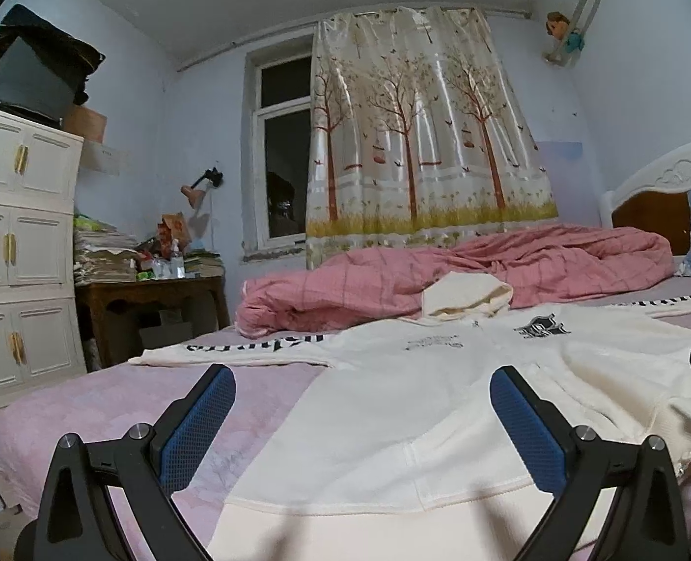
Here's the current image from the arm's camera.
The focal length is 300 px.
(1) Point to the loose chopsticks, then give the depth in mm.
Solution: The camera can't see the loose chopsticks from here.
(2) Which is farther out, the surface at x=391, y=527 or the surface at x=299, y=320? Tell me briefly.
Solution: The surface at x=299, y=320 is the farther one.
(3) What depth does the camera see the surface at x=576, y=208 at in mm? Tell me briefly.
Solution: Depth: 1304 mm.
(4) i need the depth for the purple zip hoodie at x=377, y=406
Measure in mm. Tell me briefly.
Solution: This image doesn't seem to have a purple zip hoodie in it.
